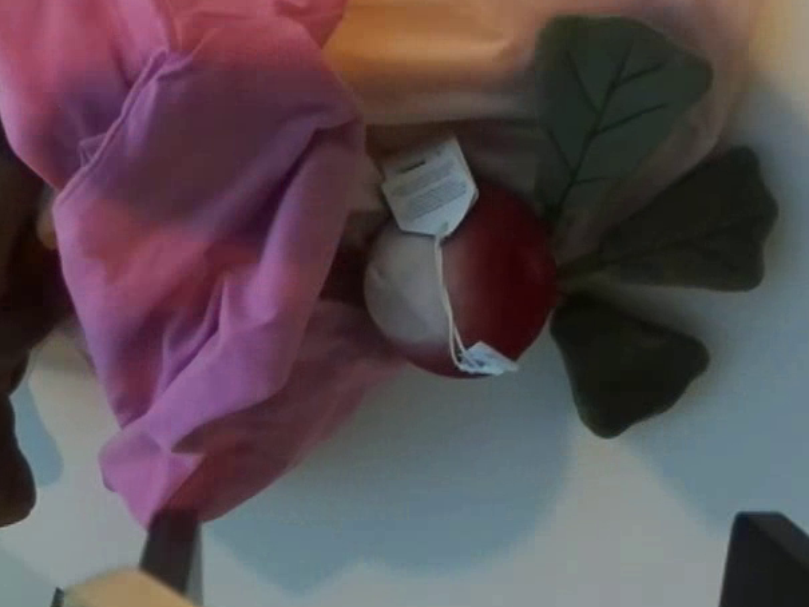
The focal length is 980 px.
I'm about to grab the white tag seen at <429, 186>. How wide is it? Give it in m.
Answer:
0.034 meters.
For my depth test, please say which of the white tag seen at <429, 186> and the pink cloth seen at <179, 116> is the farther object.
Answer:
The white tag.
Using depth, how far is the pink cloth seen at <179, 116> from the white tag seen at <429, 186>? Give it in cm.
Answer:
11.9 centimeters.
